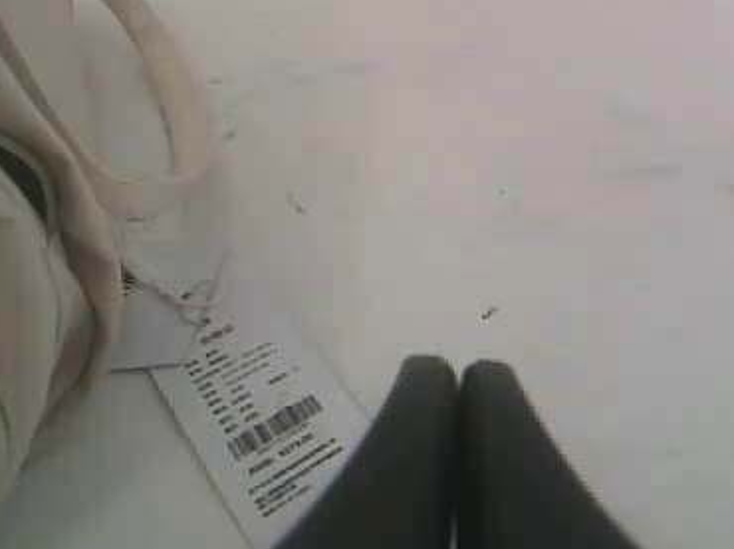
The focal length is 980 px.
In the photo, the white barcode label at pixel [272, 425] is found to the left of the gripper.
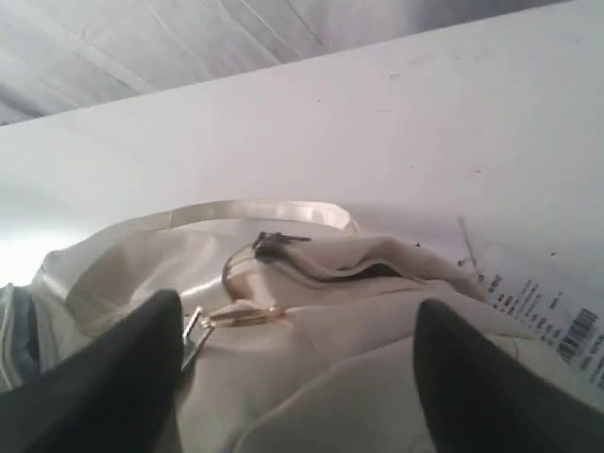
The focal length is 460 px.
In the photo, the barcode label at pixel [573, 342] is found to the right of the gripper.
